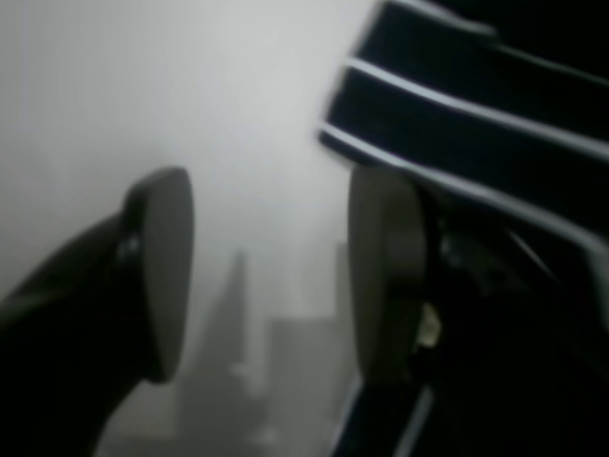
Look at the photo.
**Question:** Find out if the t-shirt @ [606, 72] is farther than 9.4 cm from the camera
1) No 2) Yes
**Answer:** 2) Yes

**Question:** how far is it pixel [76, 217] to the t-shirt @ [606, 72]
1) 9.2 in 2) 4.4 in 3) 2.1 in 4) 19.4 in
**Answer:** 1) 9.2 in

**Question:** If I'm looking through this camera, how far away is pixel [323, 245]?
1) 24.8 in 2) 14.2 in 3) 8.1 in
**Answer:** 3) 8.1 in

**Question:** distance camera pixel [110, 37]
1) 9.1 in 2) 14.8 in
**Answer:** 1) 9.1 in

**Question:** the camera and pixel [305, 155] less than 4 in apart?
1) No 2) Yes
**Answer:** 1) No

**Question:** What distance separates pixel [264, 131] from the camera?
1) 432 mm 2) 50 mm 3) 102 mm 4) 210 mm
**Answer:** 4) 210 mm

